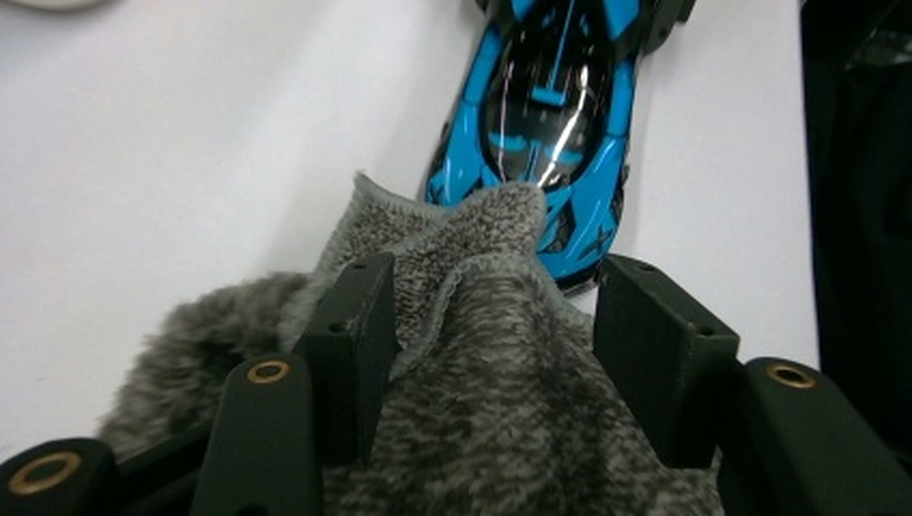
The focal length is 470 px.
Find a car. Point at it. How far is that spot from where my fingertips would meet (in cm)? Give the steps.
Where the fingertips would meet: at (496, 289), depth ≈ 11.4 cm
Car: at (536, 130), depth ≈ 17.4 cm
Forward = object depth - fingertip depth = 17.4 - 11.4 = 6.0 cm
Right of the fingertips ≈ 2.0 cm
Down from the fingertips ≈ -5.5 cm
Straight-line distance = √(forward² + right² + down²) = √(6.0² + 2.0² + (-5.5)²) = 8.4 cm
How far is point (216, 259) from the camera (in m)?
0.172
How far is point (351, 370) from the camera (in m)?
0.071
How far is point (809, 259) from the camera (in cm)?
17.7
